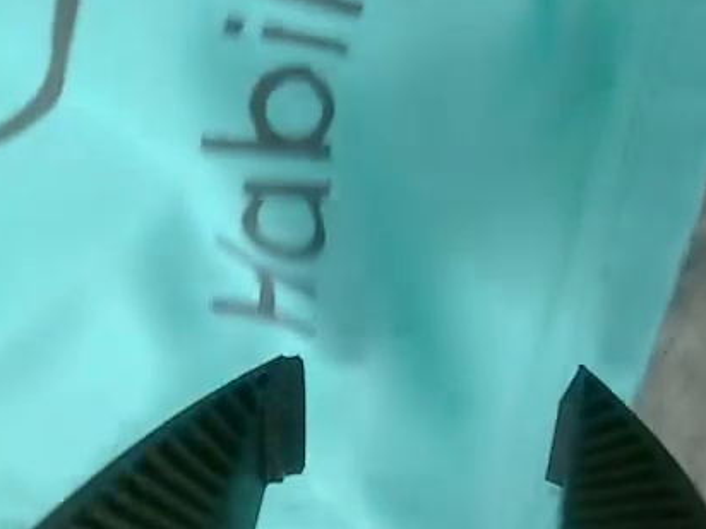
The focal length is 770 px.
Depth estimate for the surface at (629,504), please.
That's 95 mm.
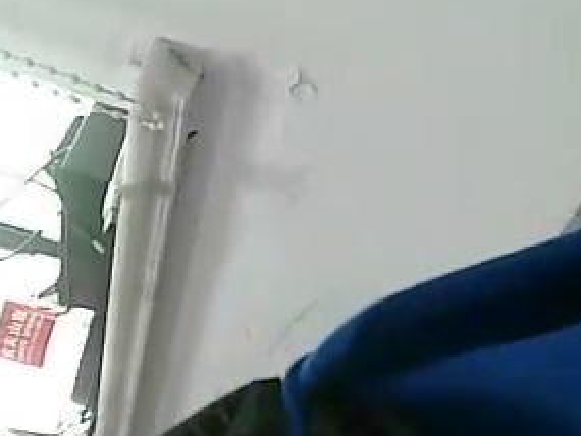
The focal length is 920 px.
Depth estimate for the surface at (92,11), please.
That's 541 mm.
